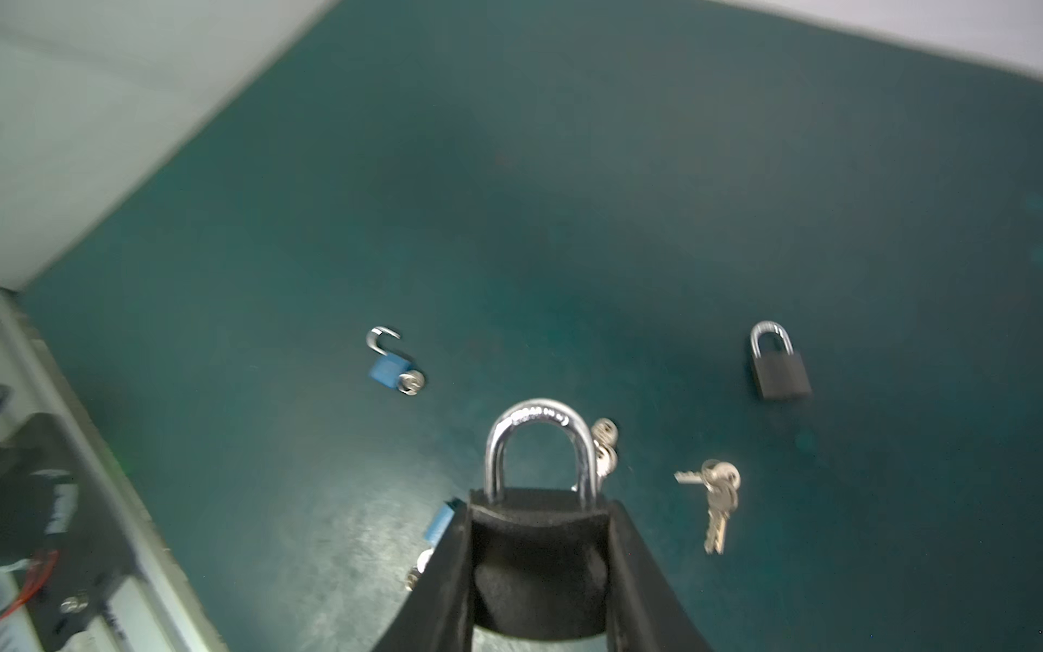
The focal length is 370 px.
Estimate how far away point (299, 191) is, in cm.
40.7
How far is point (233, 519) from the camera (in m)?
0.29
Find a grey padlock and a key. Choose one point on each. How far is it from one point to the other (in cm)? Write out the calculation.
Grey padlock: at (780, 374), depth ≈ 25.2 cm
Key: at (722, 496), depth ≈ 23.7 cm
Difference in the image plane ≈ 8.5 cm
Depth difference = 25.2 - 23.7 = 1.5 cm
Straight-line distance = √(difference in the image plane² + depth difference²) = √(8.5² + 1.5²) = 8.6 cm
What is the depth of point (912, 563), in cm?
21.4
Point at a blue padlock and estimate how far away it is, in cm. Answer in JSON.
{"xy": [393, 372], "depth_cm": 29.9}
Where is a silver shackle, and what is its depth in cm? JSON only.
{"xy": [530, 411], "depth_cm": 8.8}
